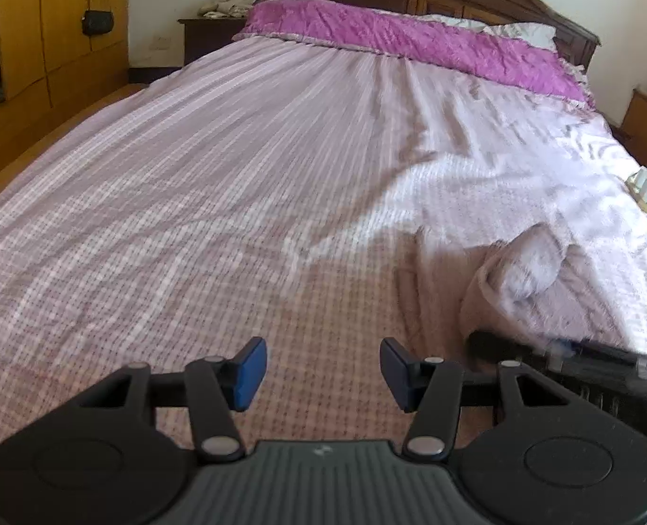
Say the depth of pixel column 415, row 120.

About 65.1 cm.

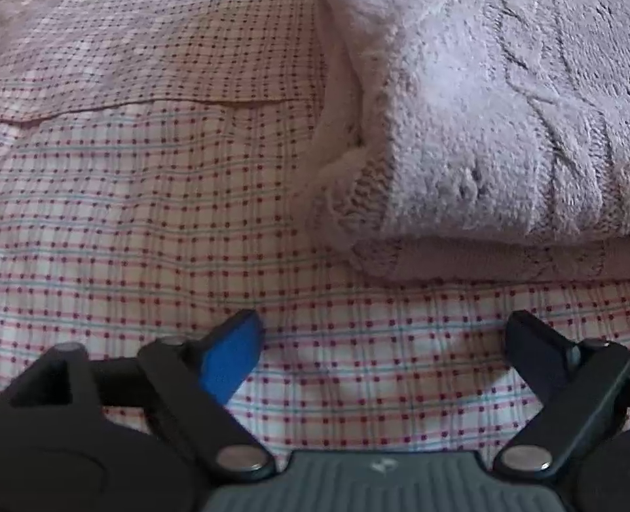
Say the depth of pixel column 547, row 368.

About 10.5 cm.

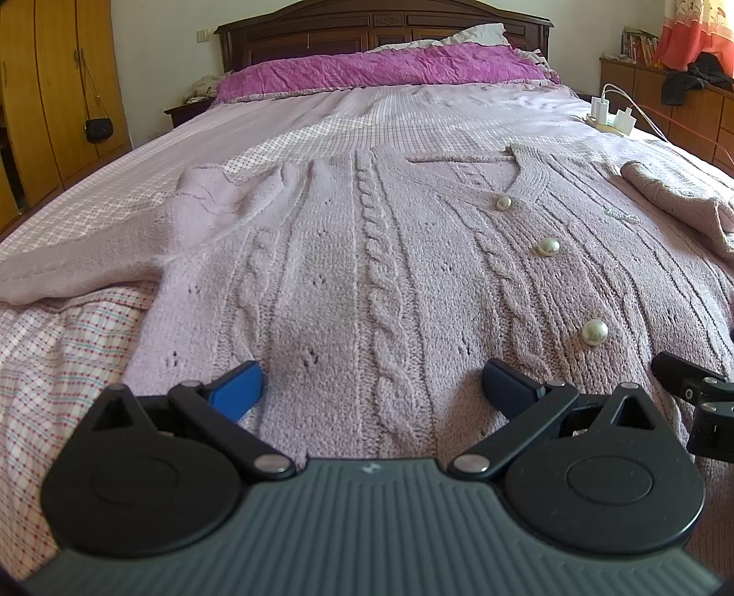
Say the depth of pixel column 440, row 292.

About 18.7 cm.

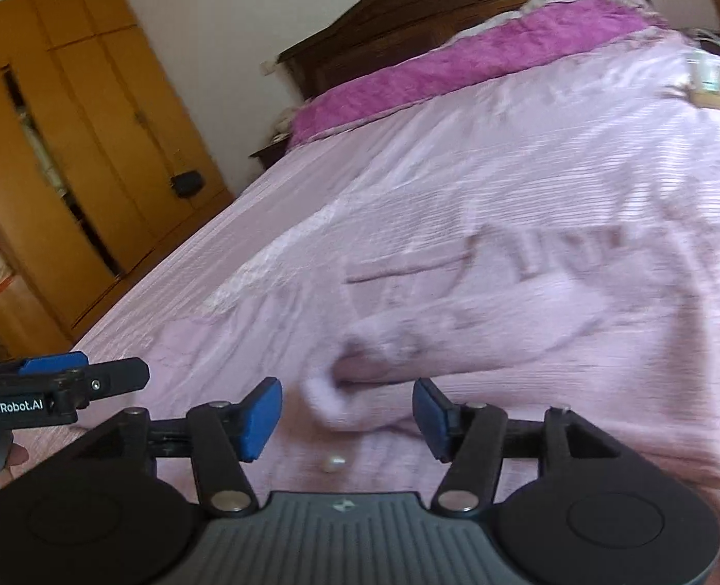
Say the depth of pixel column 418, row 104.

About 134.0 cm.

